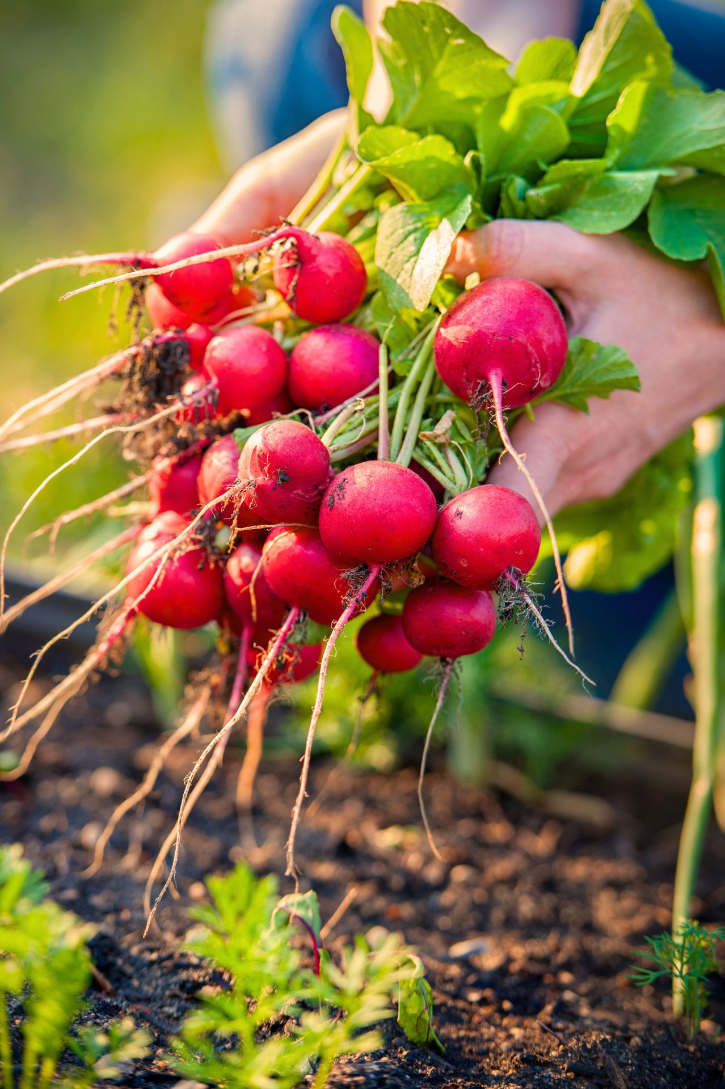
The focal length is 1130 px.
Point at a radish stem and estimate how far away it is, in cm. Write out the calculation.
Position in the image: (383, 405)
Opposite edges: (382, 344), (383, 460)
Apparent size = √((383 - 382)² + (460 - 344)²) = 116 px
Real size ≈ 2.9 cm
Depth = focal length · real size / apparent size = 1130 · 2.9 / 116 = 28.2 cm
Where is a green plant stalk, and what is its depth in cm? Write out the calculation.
Position in the image: (702, 660)
Opposite edges: (681, 1013), (711, 416)
Apparent size = √((711 - 681)² + (1013 - 416)²) = 598 px
Real size ≈ 21.5 cm
Depth = focal length · real size / apparent size = 1130 · 21.5 / 598 = 40.6 cm
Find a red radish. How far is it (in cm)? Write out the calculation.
Position in the image: (505, 362)
Opposite edges: (485, 280), (570, 649)
Apparent size = √((570 - 485)² + (649 - 280)²) = 379 px
Real size ≈ 9.5 cm
Depth = focal length · real size / apparent size = 1130 · 9.5 / 379 = 28.3 cm
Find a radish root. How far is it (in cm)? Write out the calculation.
Position in the image: (211, 765)
Opposite edges: (144, 933), (292, 609)
Apparent size = √((292 - 144)² + (933 - 609)²) = 356 px
Real size ≈ 9.3 cm
Depth = focal length · real size / apparent size = 1130 · 9.3 / 356 = 29.5 cm
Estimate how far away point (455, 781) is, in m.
0.499
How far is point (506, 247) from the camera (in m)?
0.295
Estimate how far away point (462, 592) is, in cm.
28.3
